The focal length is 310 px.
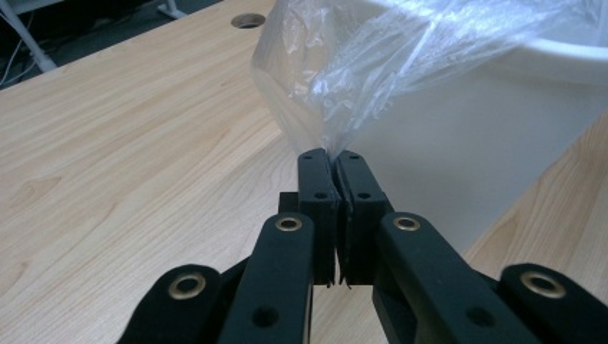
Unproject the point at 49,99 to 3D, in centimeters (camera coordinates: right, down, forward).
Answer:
(-26.9, -7.6, 32.7)

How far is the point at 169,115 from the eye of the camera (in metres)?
0.307

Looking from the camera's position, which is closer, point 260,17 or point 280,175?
point 280,175

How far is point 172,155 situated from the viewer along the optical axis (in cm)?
27.2

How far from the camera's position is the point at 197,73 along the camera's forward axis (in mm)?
353

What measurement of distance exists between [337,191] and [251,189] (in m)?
0.163

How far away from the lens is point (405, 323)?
0.067 meters

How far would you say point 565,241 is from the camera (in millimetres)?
212

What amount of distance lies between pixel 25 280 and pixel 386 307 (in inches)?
9.53

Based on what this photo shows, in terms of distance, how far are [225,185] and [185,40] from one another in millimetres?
255

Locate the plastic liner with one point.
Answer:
(372, 65)

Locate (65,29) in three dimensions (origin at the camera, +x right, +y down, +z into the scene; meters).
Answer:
(-1.308, -0.783, 1.697)

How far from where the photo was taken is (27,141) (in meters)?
0.286

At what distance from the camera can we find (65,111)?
314 millimetres

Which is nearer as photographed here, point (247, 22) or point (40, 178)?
point (40, 178)

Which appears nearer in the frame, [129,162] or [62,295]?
[62,295]

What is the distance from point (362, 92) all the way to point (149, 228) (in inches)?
7.50

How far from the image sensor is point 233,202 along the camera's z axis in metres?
0.239
